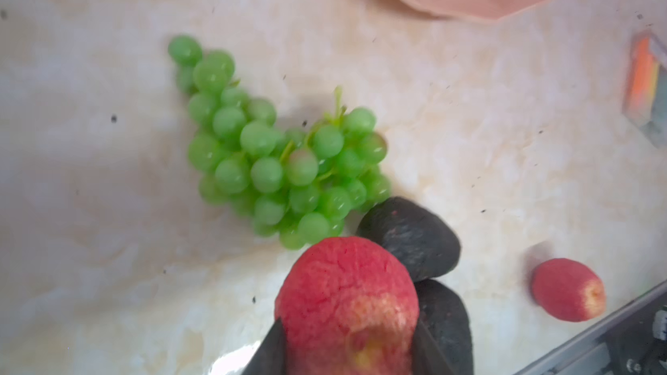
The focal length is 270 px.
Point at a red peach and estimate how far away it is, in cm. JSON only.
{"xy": [346, 301], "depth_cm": 8.3}
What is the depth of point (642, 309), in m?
0.33
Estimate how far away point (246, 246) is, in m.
0.18
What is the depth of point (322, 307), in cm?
8.3
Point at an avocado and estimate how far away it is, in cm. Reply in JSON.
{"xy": [400, 225], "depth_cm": 16.9}
